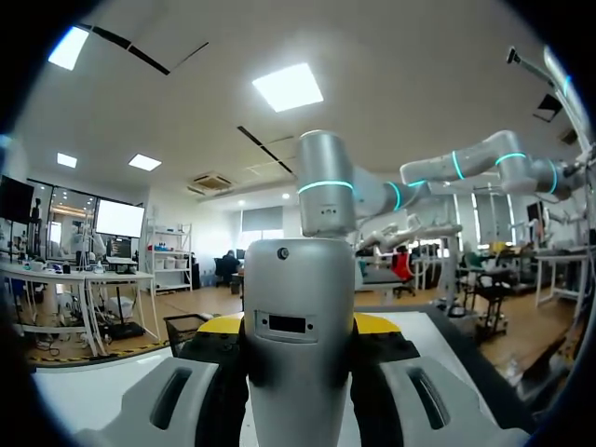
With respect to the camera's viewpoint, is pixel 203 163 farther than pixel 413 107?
Yes

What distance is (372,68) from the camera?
132.6 cm

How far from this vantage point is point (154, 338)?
1457 millimetres

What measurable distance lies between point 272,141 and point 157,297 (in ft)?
12.273

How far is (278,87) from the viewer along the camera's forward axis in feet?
5.171

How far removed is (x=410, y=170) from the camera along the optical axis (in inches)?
24.12

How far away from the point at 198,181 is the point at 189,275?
238.5cm

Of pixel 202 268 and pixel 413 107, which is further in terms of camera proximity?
pixel 202 268

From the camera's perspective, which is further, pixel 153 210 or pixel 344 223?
pixel 153 210

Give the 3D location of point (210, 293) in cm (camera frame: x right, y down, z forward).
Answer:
(-221.6, 153.3, 423.7)

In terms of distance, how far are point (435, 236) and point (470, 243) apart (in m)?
3.412

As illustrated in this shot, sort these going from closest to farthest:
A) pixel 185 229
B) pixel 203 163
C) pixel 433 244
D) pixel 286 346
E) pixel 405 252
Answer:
pixel 286 346 < pixel 203 163 < pixel 405 252 < pixel 433 244 < pixel 185 229

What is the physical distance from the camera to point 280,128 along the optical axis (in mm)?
2406

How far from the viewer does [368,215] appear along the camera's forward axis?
1.323ft

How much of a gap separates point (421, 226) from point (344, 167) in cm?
134.0

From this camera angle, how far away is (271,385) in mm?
71

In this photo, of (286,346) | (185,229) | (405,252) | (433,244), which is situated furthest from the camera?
(185,229)

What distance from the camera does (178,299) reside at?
3.269m

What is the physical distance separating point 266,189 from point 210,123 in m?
2.430

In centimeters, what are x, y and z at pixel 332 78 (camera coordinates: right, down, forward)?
(30.5, -152.7, 153.4)

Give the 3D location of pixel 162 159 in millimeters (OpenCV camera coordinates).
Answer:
(-2541, -1286, 2748)

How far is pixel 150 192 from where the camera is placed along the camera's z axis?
12.304 feet

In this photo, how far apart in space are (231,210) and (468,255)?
593.2 cm
